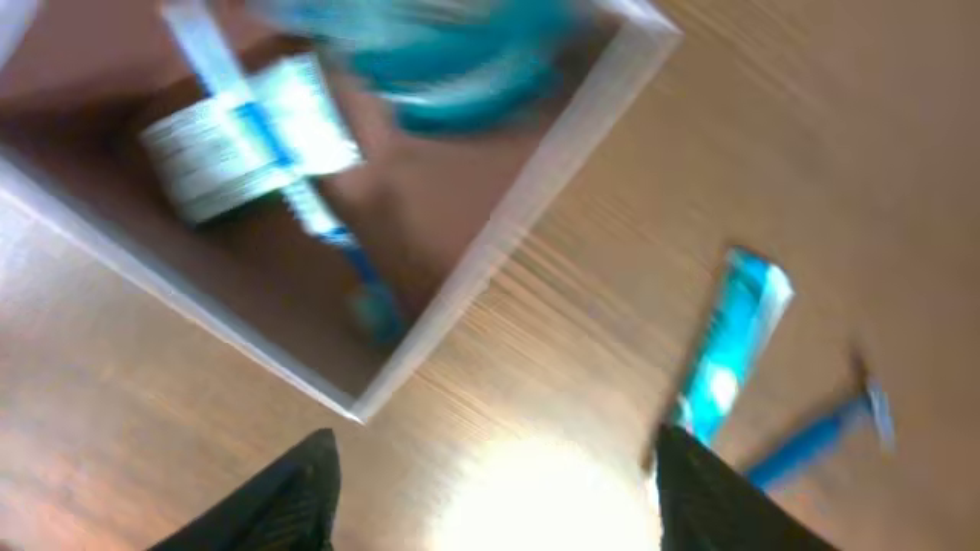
the blue razor seen at [821, 429] from gripper fingertips: 28.8 cm
the toothbrush seen at [291, 169] L/R of the jaws: Left
forward reach from the gripper tips to the toothbrush seen at [291, 169]: 17.5 cm
hand-cam up/down offset from the tool axis to the toothbrush seen at [291, 169]: Up: 1.6 cm
